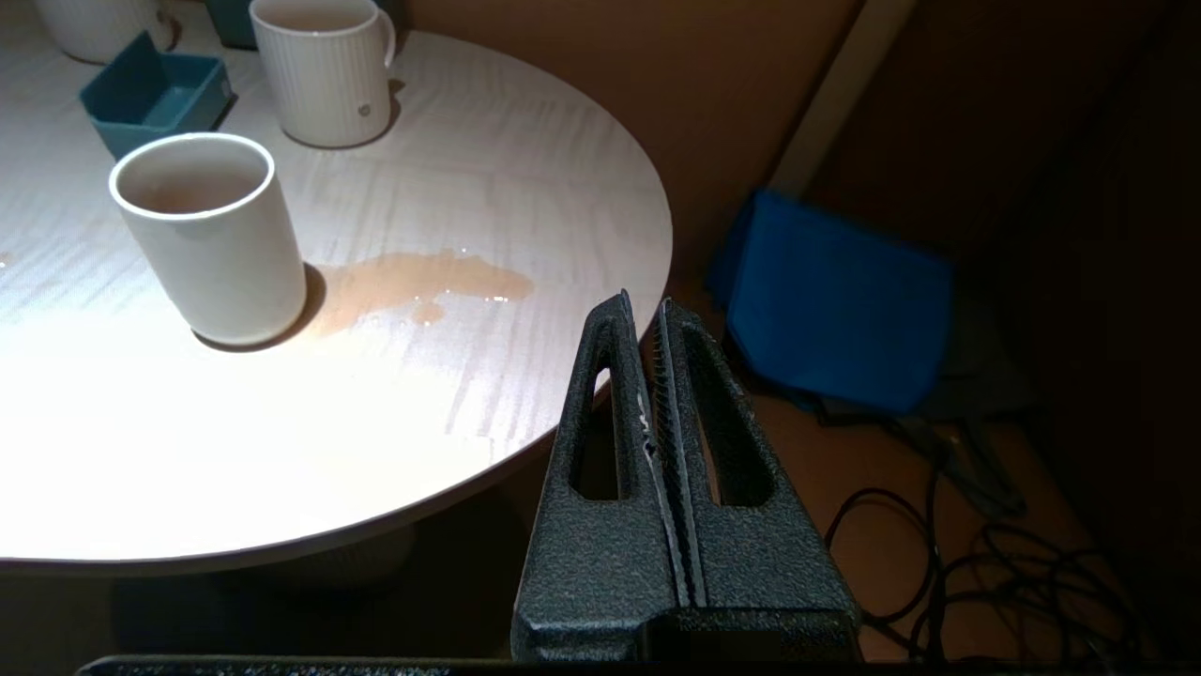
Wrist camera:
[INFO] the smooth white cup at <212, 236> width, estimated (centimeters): 7.3
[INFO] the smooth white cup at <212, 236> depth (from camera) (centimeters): 29.2
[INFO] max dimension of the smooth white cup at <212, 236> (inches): 4.7
